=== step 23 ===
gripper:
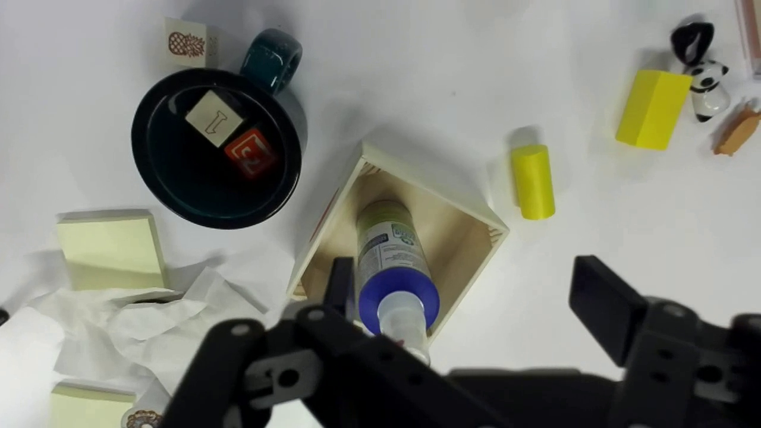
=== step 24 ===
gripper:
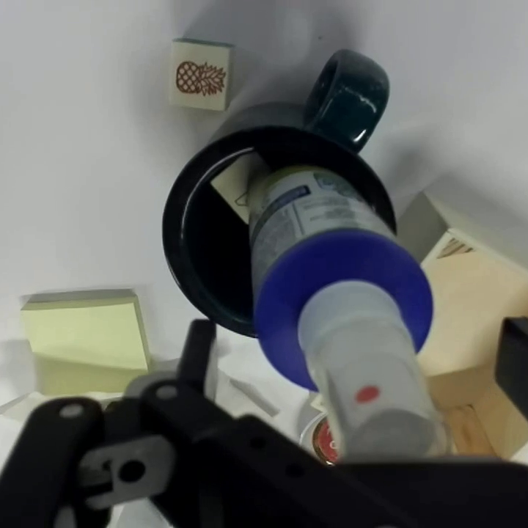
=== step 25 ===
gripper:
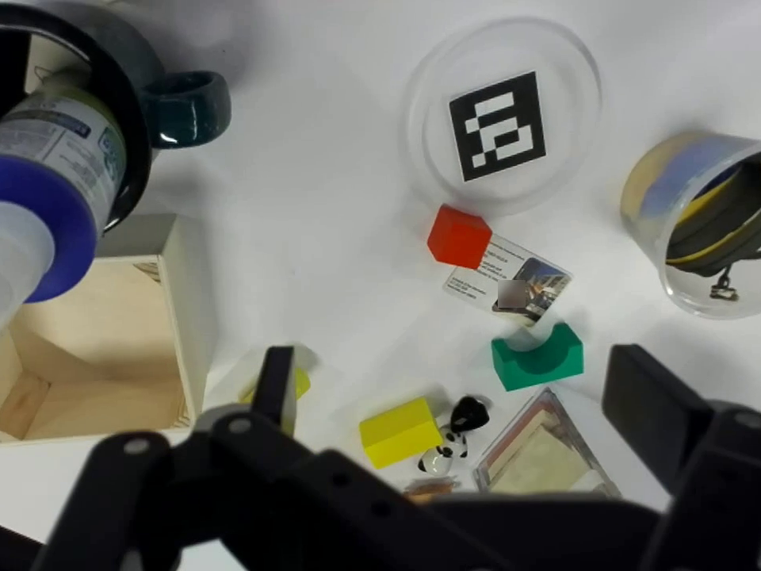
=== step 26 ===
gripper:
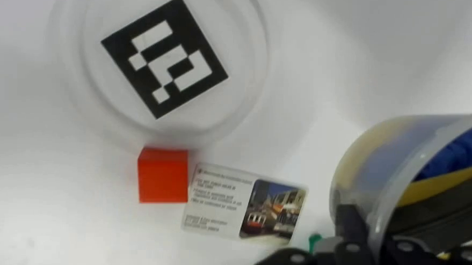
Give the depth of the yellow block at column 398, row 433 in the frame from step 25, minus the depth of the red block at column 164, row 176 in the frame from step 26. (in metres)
0.217 m.
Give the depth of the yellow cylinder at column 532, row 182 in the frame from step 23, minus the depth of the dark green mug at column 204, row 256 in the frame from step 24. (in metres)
0.111 m.
